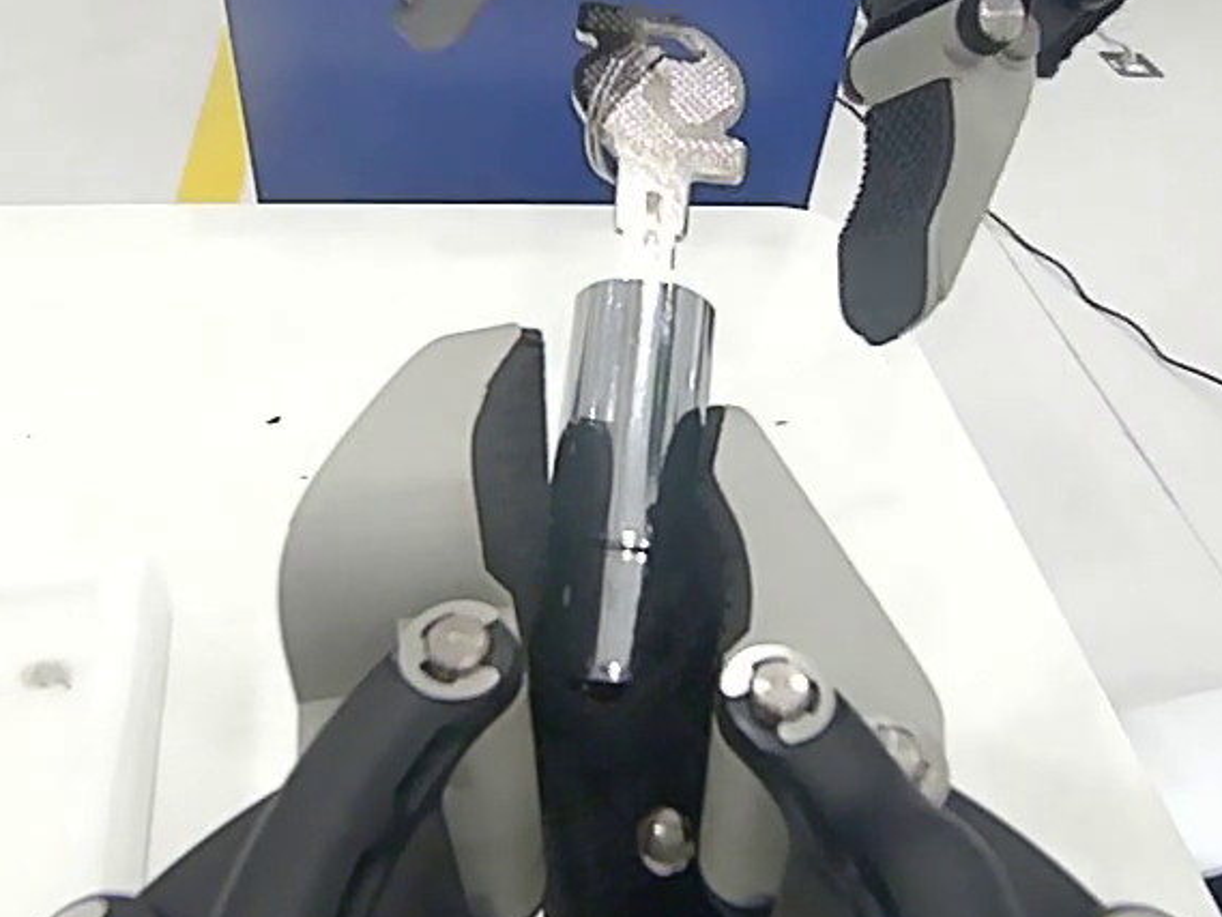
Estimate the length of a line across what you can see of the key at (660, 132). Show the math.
True size ≈ 2.1 cm
Edges: (586, 135), (730, 131)
Size in the image = sqrt((730 - 586)^2 + (135 - 131)^2) = 144 px
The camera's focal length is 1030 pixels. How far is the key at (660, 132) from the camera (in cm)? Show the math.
Distance = focal length * true size / size in the image = 1030 * 2.1 / 144 = 15.0 cm
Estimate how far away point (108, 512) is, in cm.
45.4
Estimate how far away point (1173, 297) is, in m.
1.772
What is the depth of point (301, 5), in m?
0.624
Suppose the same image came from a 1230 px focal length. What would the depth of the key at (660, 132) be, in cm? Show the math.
Distance = focal length * true size / size in the image = 1230 * 2.1 / 144 = 17.9 cm
